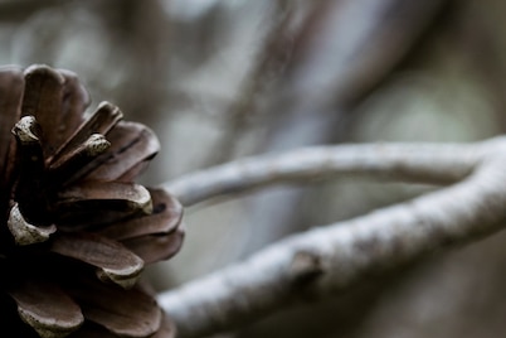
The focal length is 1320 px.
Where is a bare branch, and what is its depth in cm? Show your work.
Position in the image: (331, 168)
Edge pixels: (165, 186), (490, 145)
Apparent span = sqrt((490 - 165)**2 + (186 - 145)**2) = 328 px
Real span ~ 6.9 cm
Depth = focal length * real span / apparent span = 1320 * 6.9 / 328 = 27.8 cm
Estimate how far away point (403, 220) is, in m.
0.26
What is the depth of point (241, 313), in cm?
25.5
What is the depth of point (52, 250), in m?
0.22
